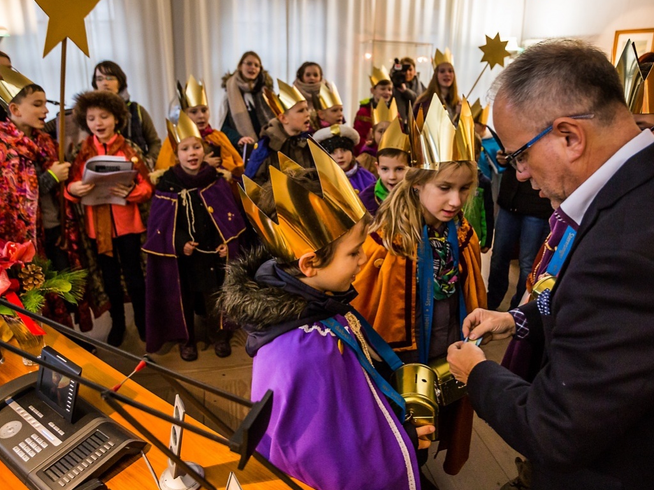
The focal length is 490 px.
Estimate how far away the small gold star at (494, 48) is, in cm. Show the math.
Endpoints: (498, 32), (498, 64)
Real size ≈ 25.9 cm
Size in pixels = 64 - 32 = 32 px
Depth = focal length · real size / size in pixels = 490 · 25.9 / 32 = 396.6 cm
